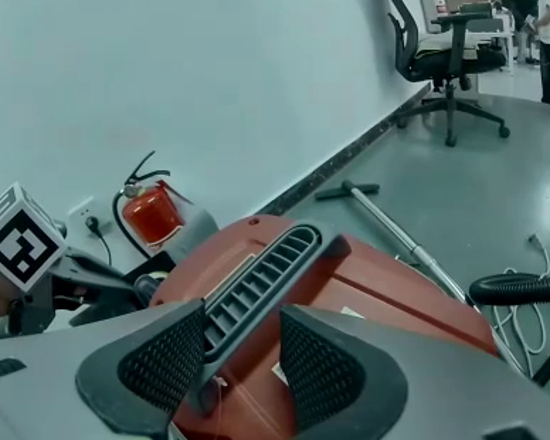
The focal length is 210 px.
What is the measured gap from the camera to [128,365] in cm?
5.5

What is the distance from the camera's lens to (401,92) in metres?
1.276

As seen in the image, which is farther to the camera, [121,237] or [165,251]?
[121,237]

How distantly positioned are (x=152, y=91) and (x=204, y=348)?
61.3 cm

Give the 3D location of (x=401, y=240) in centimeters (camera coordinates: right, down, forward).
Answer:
(36.9, 6.4, 59.4)

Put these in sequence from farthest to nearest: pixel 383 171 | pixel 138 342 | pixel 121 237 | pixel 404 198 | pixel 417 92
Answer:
pixel 417 92, pixel 383 171, pixel 404 198, pixel 121 237, pixel 138 342

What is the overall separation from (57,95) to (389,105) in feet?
5.321

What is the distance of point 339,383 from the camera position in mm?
72

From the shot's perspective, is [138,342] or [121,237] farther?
[121,237]

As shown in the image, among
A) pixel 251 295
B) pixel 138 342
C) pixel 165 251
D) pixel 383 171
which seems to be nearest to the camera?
pixel 138 342

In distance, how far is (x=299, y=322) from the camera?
9.7 centimetres

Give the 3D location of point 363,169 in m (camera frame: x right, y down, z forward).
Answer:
(0.441, -0.241, 1.019)

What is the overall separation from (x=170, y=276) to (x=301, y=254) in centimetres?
13.7

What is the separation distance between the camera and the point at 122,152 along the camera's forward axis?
46.5 centimetres

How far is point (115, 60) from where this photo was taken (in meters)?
0.362

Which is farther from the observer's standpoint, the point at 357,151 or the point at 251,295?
the point at 357,151

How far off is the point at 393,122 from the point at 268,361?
1.577 metres

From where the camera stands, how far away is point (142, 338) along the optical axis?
0.216ft

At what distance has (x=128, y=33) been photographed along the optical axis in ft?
1.145

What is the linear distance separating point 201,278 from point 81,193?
52.4 cm

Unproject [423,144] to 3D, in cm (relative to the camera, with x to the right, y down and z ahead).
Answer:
(82.9, -39.5, 104.2)

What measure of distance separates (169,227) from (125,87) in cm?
39.3

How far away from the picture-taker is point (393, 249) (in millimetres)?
641
